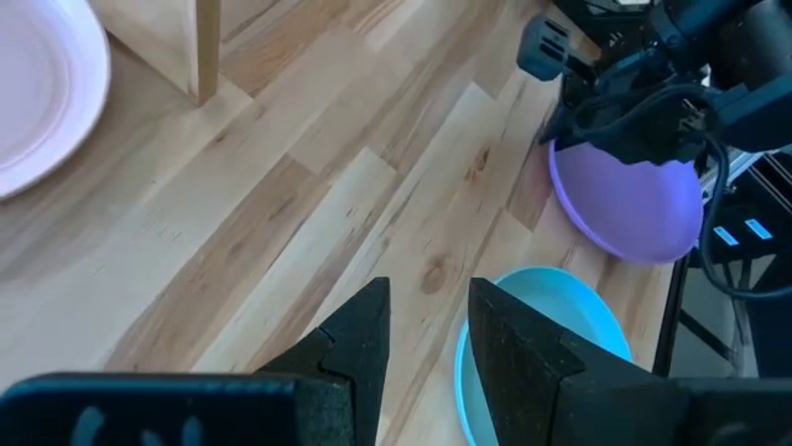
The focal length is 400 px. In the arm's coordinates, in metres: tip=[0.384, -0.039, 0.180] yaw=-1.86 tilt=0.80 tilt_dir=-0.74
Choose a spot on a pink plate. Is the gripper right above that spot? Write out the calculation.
Pink plate: at (53, 39)
Going straight down, the gripper lands at: (300, 343)
Offset right in the picture ≈ -0.174 m
Offset up in the picture ≈ 0.183 m
Picture right, in the arm's axes = (cos(yaw), sin(yaw)) = (cos(-1.86), sin(-1.86)) = (-0.285, -0.958)
Picture up, in the arm's axes = (-sin(yaw), cos(yaw)) = (0.958, -0.285)
Move = offset right * picture right + offset up * picture up = -0.174 * (-0.285, -0.958) + 0.183 * (0.958, -0.285) = (0.225, 0.115) m
Target = tip + move = (0.384, -0.039) + (0.225, 0.115) = (0.609, 0.076) m
Length of the move = sqrt(0.225^2 + 0.115^2) = 0.253 m
Lined up (within 0.02 m)? 0.253 >= 0.02, so no
